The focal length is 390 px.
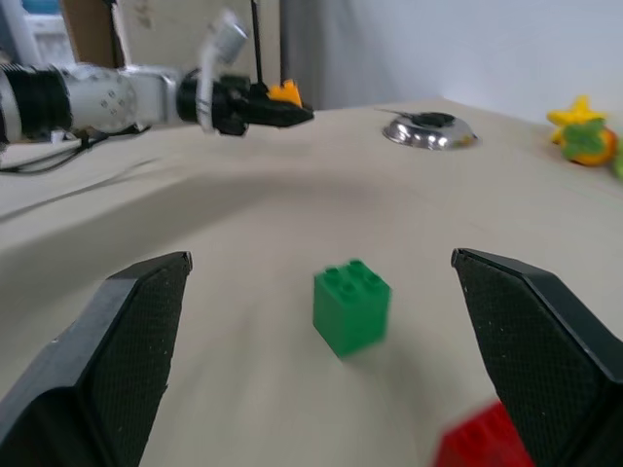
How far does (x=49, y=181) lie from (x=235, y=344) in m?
0.342

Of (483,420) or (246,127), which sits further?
(246,127)

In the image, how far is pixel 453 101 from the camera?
812 mm

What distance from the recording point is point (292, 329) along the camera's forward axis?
241 millimetres

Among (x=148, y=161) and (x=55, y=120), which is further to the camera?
(x=148, y=161)

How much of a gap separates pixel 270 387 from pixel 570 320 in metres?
0.168

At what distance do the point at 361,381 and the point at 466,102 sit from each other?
0.737 meters

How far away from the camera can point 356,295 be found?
0.663 feet

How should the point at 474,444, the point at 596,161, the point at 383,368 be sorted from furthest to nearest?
1. the point at 596,161
2. the point at 383,368
3. the point at 474,444

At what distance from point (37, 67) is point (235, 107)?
0.166m

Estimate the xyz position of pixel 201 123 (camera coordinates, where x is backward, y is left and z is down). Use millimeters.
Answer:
(-389, 108, -110)

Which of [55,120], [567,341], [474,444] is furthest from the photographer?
[55,120]

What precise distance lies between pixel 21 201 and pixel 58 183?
4.8 cm

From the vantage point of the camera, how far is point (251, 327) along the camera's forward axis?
0.795 ft

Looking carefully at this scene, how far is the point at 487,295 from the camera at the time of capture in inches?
3.43

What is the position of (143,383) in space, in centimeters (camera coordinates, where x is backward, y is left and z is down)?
(-7.1, 3.1, 2.8)

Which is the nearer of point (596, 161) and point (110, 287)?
point (110, 287)

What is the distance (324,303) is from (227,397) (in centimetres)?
7.1

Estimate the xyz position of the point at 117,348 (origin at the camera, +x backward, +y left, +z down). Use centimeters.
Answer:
(-6.3, 3.1, 1.9)

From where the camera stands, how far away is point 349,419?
0.613 feet

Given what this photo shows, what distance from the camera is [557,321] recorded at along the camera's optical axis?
0.065m

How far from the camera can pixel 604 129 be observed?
46.6 cm

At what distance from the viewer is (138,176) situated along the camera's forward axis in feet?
1.451
